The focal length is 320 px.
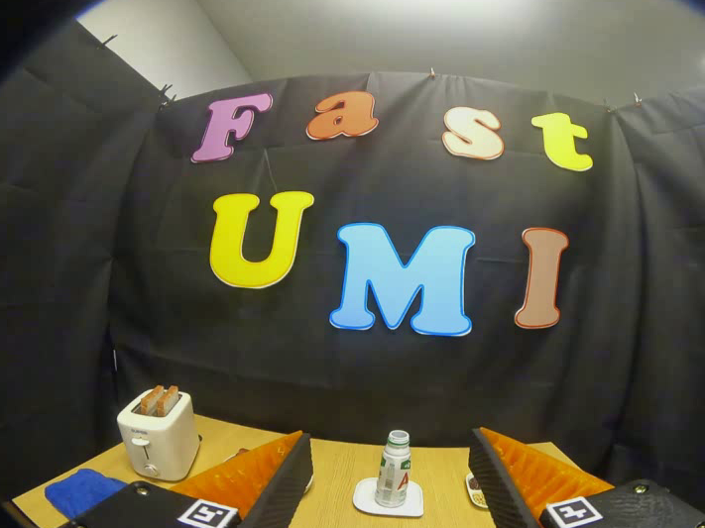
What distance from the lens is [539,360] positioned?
67.0 cm

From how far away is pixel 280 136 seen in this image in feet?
2.685

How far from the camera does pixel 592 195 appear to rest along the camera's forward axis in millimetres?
689

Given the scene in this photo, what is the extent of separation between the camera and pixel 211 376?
768 mm

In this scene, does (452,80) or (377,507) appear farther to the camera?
(452,80)

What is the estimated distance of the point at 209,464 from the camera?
504mm

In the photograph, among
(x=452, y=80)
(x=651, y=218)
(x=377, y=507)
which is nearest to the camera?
(x=377, y=507)

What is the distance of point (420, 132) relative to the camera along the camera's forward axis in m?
0.768

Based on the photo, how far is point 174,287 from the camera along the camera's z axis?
0.807 metres

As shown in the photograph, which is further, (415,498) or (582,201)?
(582,201)

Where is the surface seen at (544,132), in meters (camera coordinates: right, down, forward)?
(0.509, -0.448, 0.723)

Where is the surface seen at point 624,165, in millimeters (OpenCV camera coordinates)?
(741, -364, 643)

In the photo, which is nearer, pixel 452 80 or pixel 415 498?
pixel 415 498

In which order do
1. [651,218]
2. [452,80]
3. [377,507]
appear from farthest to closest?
[452,80] > [651,218] > [377,507]

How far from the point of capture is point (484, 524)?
0.340m

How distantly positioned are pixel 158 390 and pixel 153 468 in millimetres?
185

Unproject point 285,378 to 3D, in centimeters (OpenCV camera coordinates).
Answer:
(-17.3, 31.7, 74.3)

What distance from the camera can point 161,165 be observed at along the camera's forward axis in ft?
2.843

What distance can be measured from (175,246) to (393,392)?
735 millimetres

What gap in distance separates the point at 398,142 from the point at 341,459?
0.890 m

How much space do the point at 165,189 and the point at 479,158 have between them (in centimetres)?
88.6

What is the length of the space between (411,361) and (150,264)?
2.603 ft

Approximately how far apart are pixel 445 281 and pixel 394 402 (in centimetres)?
35.4
